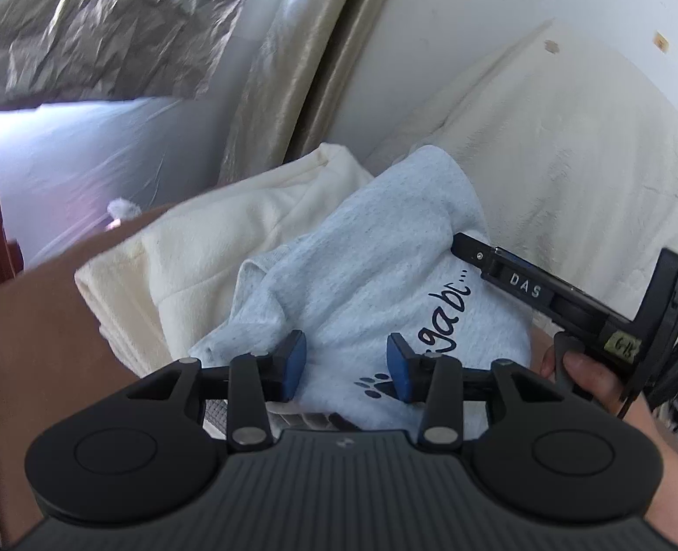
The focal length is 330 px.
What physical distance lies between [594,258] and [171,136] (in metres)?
0.943

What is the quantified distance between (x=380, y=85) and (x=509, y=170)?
0.528 meters

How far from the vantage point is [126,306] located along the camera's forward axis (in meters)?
0.168

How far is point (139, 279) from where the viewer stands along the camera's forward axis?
0.181 meters

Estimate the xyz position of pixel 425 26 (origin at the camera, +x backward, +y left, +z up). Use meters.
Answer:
(-0.715, -0.249, 0.723)

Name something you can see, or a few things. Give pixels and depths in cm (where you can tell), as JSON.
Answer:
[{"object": "cream garment", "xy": [207, 239], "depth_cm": 19.8}, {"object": "brown counter", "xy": [41, 327]}, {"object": "light grey sweatshirt", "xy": [373, 274]}]

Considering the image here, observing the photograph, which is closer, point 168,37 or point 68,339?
point 68,339

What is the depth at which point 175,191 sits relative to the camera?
75.9cm

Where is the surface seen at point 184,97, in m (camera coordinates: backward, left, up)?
(-0.579, 0.342, 0.391)

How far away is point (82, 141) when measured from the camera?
0.409 m

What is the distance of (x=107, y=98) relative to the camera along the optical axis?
38.3cm

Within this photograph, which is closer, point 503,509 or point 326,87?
point 503,509

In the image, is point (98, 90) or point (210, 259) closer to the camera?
point (210, 259)

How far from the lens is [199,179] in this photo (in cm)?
82.7

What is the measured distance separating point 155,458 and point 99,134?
63.8cm

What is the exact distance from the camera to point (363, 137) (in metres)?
0.936

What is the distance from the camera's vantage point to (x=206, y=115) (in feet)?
2.253
